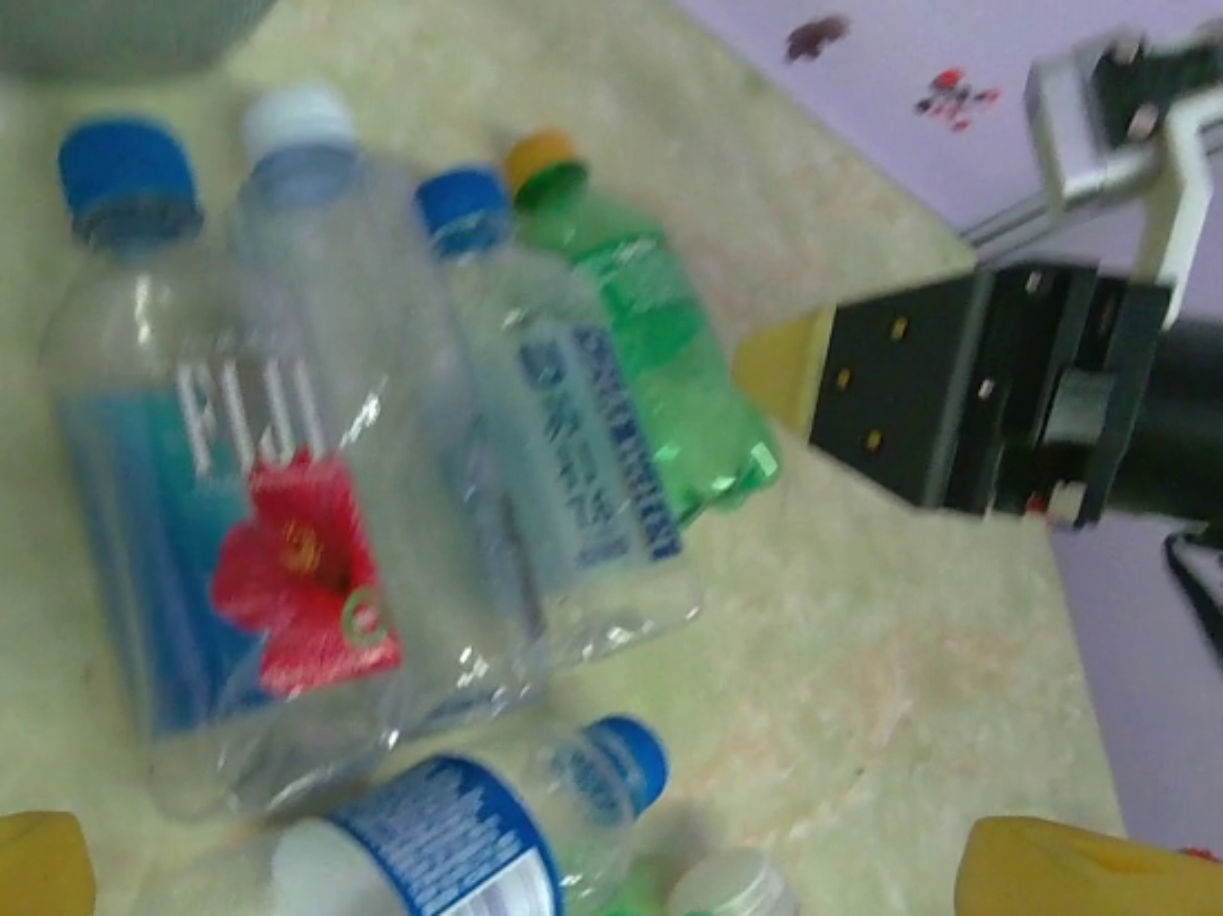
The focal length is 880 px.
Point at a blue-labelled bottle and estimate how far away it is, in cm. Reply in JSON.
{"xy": [612, 572], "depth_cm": 24.6}
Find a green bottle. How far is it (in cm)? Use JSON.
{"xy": [717, 454], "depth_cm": 29.5}
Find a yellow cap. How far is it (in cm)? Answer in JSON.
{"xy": [543, 150], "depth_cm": 33.5}
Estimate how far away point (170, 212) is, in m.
0.205
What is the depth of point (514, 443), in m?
0.242
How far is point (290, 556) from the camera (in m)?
0.184
